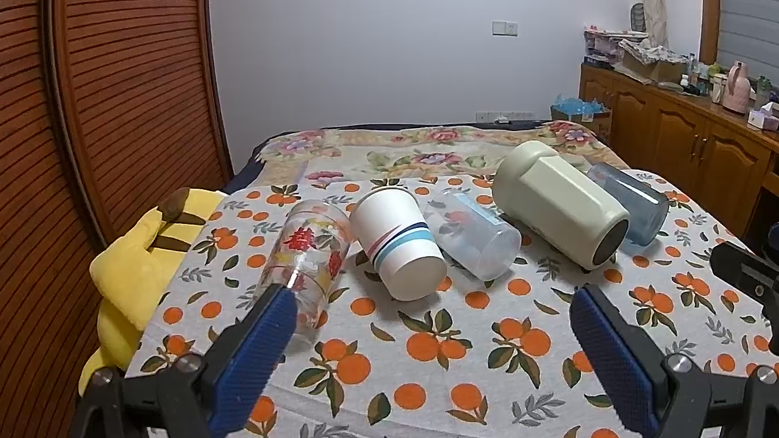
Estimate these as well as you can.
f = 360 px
From one end to the other, the white paper cup seen at 387,224 is roughly 103 mm.
The width across the white paper cup seen at 387,224 works out to 54 mm.
The yellow plush seen at 137,260 is at a depth of 384 mm.
